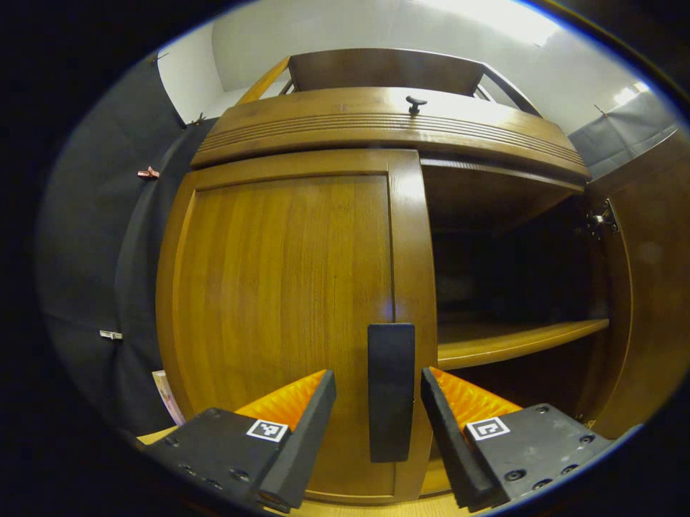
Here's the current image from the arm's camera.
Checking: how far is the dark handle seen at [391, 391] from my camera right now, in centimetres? It's about 12.8 cm away.
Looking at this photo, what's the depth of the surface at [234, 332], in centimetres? Around 18.0 cm.
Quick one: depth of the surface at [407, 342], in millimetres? That's 136 mm.
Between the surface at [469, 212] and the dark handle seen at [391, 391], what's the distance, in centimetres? Looks like 32.2 cm.
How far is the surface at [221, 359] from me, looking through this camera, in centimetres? 17.5 cm.
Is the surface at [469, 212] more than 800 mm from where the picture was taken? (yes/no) no
